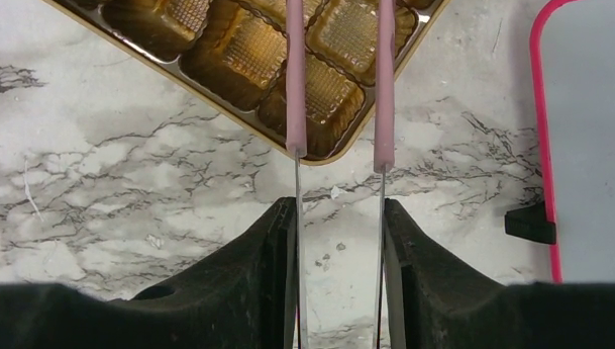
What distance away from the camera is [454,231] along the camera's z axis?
0.281m

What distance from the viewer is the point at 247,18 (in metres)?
0.249

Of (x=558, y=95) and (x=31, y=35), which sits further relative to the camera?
(x=31, y=35)

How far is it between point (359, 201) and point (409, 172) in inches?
1.47

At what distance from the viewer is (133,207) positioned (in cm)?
29.6

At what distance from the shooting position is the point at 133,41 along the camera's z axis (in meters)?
0.214

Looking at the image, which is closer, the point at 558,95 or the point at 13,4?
the point at 558,95

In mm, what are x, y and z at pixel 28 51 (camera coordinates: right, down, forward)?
(-164, -73, 274)

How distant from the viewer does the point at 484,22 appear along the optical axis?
0.806ft

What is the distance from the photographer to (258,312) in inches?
3.35

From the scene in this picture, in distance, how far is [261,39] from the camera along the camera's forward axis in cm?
25.3

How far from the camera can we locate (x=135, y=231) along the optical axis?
0.300m

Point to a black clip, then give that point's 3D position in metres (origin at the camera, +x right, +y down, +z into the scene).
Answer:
(530,222), at (0.131, 0.028, 0.246)

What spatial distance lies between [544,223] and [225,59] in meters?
0.208

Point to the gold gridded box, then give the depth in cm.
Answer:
(209, 17), 23.3 cm

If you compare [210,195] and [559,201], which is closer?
[559,201]

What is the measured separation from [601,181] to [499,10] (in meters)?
0.113

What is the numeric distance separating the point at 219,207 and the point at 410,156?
126 mm

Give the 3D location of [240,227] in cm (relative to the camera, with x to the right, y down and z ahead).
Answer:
(-4.2, 3.4, 29.3)
